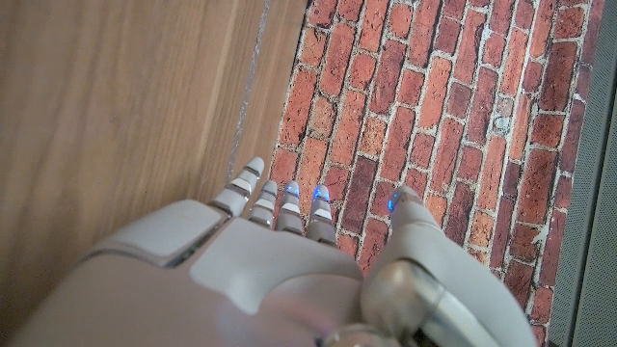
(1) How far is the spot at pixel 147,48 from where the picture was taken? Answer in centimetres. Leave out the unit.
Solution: 12.1
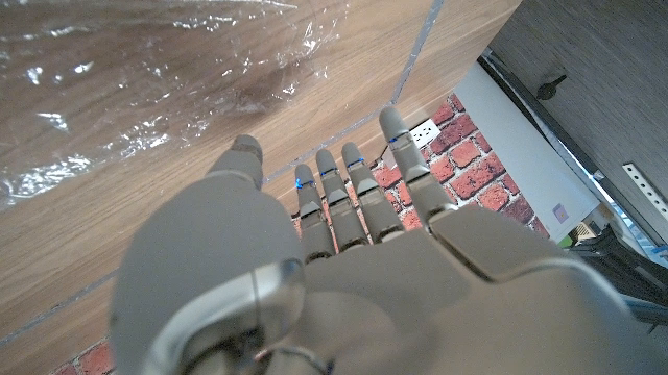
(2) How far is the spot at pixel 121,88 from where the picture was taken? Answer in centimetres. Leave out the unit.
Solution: 13.0
